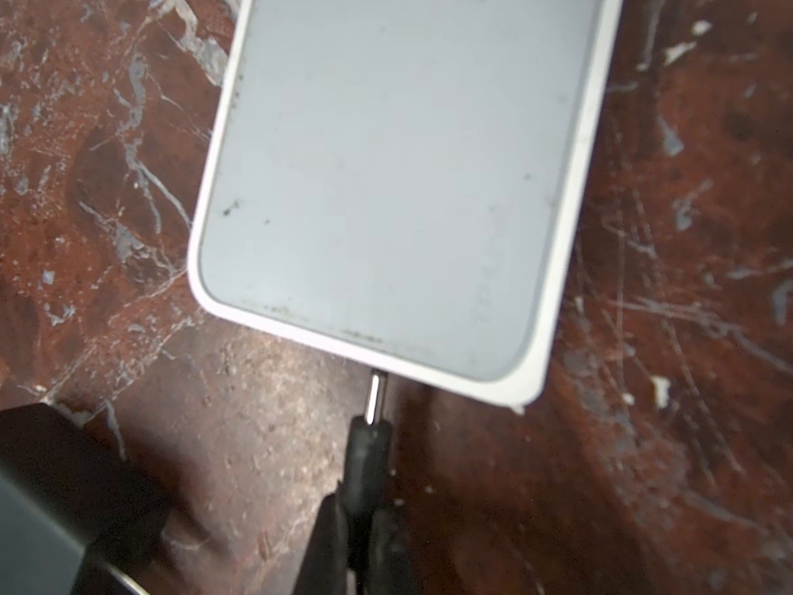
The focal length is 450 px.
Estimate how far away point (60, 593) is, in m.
0.09
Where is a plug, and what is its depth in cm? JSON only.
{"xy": [368, 449], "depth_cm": 8.5}
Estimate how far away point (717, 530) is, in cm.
8.0
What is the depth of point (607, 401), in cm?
8.6
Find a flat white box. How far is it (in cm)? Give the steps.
Position in the image: (406, 94)
Edge pixels: (230, 56), (595, 133)
Size in pixels = sqrt((595 - 230)^2 + (133 - 56)^2) = 373 px
Physical size: about 7.0 cm
Depth = focal length * physical size / size in pixels = 450 * 7.0 / 373 = 8.4 cm
